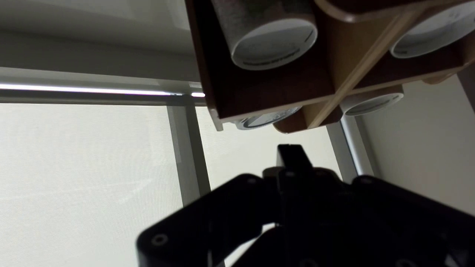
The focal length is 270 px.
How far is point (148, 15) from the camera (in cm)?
73.2
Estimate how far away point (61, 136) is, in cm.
75.8
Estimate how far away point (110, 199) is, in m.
0.775
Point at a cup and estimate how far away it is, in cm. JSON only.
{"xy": [268, 26], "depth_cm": 16.5}
